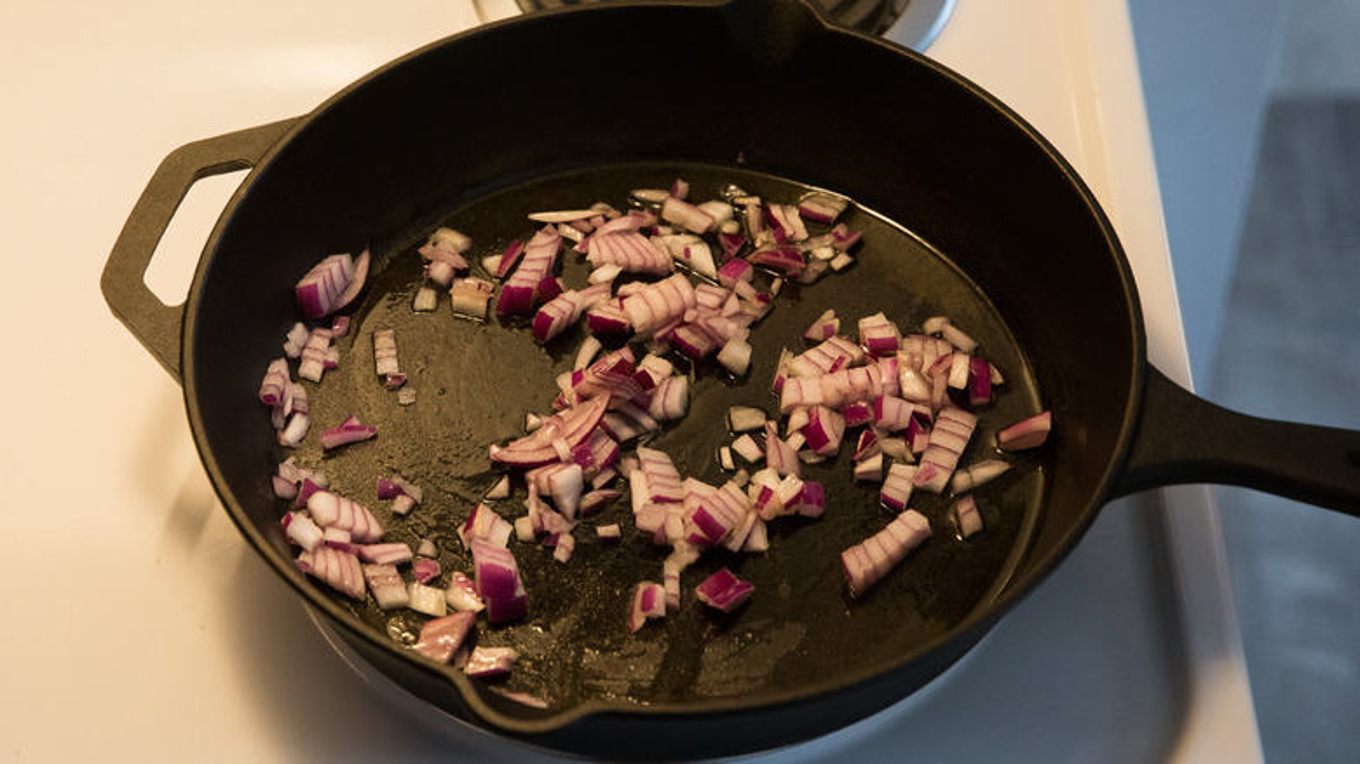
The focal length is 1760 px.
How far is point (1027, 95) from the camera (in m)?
0.666
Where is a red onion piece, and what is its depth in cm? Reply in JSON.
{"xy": [546, 435], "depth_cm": 58.2}
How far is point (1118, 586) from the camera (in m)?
0.558
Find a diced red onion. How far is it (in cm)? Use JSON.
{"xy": [883, 550], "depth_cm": 55.6}
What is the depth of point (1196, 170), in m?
0.716
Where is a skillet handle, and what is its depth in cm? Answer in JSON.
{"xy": [156, 224], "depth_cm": 55.5}
